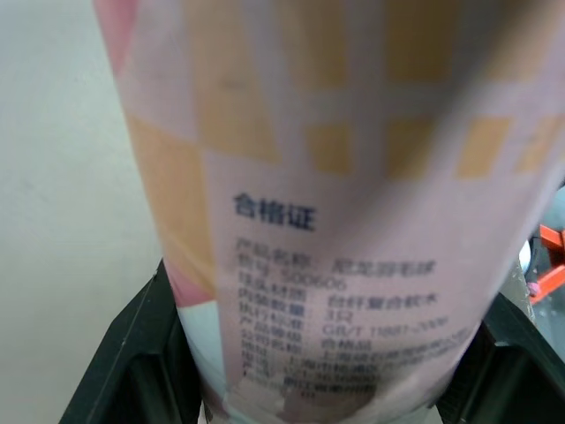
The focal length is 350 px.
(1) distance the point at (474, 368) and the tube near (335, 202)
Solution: 0.043 m
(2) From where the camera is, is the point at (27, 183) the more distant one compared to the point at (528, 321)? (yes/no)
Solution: yes
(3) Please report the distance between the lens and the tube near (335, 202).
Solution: 0.045 m
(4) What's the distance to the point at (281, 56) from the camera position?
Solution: 0.039 m
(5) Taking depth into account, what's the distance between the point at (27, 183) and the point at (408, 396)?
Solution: 0.138 m
